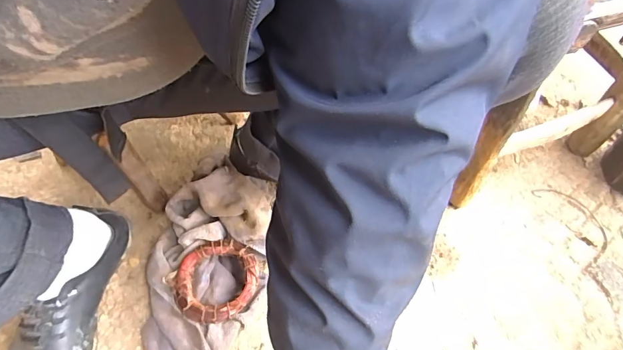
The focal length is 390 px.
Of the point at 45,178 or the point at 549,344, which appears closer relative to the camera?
the point at 549,344

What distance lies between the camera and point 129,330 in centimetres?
51.8

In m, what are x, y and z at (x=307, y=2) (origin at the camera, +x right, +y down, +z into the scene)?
(-0.001, -0.078, 0.177)

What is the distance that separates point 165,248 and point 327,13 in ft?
1.519

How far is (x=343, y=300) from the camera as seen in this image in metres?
0.241

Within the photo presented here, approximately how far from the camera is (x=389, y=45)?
170mm

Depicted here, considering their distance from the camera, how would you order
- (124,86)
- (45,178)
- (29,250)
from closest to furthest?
1. (124,86)
2. (29,250)
3. (45,178)

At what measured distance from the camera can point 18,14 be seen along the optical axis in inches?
7.65

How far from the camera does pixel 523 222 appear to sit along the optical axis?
56.4 cm

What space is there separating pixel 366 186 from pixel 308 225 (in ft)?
0.156

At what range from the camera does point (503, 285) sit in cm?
50.7

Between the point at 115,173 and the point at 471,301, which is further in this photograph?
the point at 471,301

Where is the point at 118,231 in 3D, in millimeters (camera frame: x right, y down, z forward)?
(-252, 75, 534)

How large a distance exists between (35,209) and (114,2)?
1.175 feet

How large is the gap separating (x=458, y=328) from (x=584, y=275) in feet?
0.652

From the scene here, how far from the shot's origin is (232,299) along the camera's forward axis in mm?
516

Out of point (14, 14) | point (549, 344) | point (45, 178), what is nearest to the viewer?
point (14, 14)

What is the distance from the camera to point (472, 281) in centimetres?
52.0

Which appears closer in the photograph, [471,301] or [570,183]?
[471,301]

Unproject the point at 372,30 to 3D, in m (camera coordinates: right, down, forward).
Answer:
(0.028, -0.063, 0.168)

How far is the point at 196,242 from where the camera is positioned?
1.776 feet

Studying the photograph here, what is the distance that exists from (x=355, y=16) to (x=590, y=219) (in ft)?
1.911

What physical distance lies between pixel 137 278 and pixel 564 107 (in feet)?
2.569
